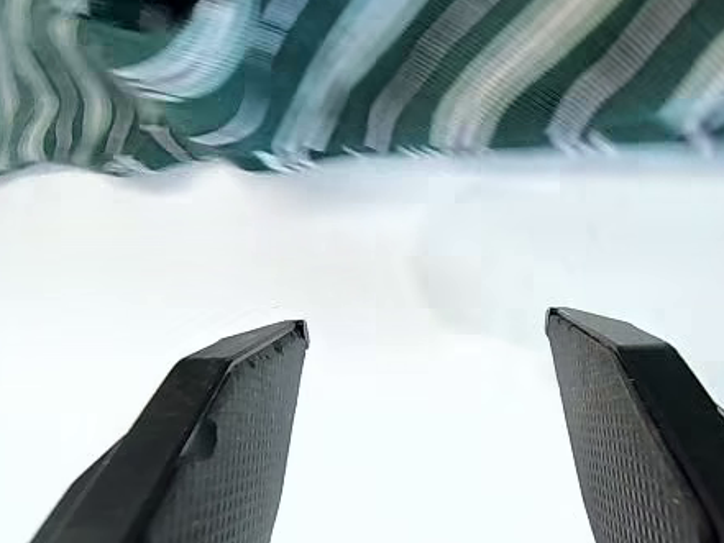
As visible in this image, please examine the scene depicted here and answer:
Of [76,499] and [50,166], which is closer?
[76,499]

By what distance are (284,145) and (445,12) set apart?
0.063m

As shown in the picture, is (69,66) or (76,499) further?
(69,66)

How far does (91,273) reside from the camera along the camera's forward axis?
0.797 ft

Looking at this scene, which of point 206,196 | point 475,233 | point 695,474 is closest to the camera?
point 695,474

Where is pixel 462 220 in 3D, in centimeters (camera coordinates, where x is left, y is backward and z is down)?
(-2.9, -14.1, -1.4)

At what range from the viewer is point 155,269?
0.218 metres

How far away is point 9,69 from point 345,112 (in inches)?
8.66

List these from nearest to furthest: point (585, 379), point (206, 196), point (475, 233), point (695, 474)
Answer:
point (695, 474) < point (585, 379) < point (475, 233) < point (206, 196)

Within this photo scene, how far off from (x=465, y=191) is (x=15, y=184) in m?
0.256

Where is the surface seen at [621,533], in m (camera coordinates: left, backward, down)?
(-0.037, -0.066, 0.037)

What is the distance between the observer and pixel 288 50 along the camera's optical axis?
0.157 meters

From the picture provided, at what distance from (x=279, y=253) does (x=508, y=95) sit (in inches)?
3.62

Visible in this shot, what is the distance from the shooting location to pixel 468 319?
0.140 metres

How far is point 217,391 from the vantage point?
6.5 cm

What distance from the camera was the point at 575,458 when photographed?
3.31 inches

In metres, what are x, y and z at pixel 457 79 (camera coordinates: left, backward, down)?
(-0.025, -0.134, -0.050)

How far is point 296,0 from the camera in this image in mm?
152

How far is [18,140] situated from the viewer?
10.61 inches

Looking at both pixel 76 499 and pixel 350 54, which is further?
pixel 350 54

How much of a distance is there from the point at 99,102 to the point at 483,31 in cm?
17.4

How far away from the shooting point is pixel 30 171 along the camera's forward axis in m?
0.271

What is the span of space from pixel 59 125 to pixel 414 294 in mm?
202
